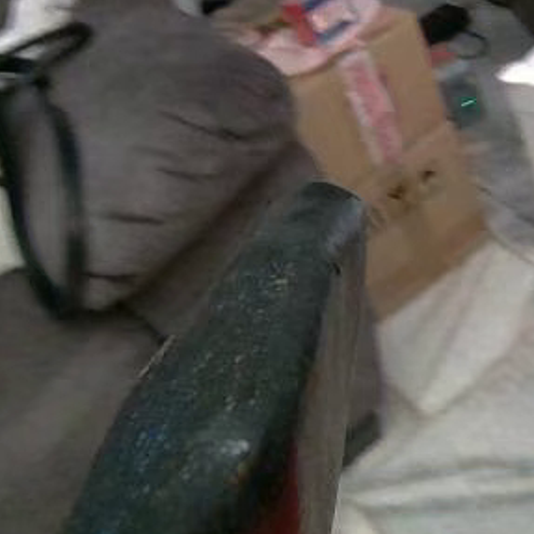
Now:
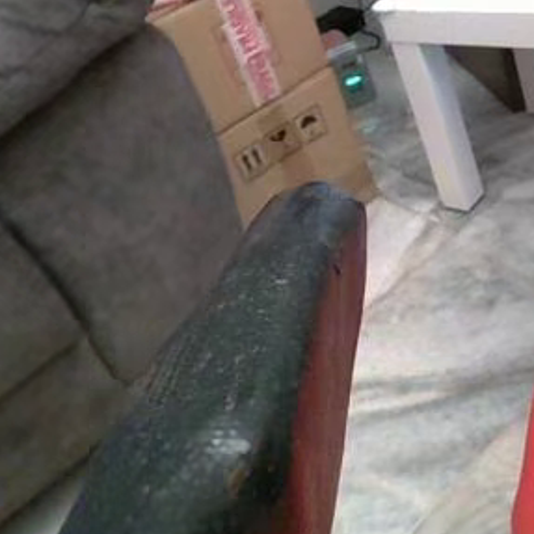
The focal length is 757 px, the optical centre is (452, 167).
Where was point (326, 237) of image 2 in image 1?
on the gripper
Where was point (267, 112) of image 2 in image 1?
[387, 171]
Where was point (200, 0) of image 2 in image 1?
[326, 70]
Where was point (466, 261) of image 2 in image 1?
out of view
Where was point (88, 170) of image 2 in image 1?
hidden
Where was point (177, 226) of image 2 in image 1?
hidden
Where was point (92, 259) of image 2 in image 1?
hidden
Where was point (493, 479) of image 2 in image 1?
out of view
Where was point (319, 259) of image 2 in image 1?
on the gripper
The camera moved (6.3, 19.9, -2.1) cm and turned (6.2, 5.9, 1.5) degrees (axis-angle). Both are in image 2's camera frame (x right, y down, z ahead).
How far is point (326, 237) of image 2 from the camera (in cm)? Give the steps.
In image 1: it moves with the camera, so can't triangulate
Estimated depth: about 8.2 cm
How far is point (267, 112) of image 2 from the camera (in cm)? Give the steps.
In image 1: (387, 171)
Lens distortion: small
Corrected for the turn = (387, 171) rotated by (-6.2, -5.9, -1.5) degrees = (308, 257)
Parallax in y = 257 - 112 = 145 px
Pixels from centre = 257 - 167 = 90 px
Depth = (focal length * move down - pixels from centre * move ahead) / parallax = (757 * 19.9 - 90 * (-2.1)) / 145 = (15064.3 - (-189)) / 145 = 15253.3 / 145 = 105.2 cm
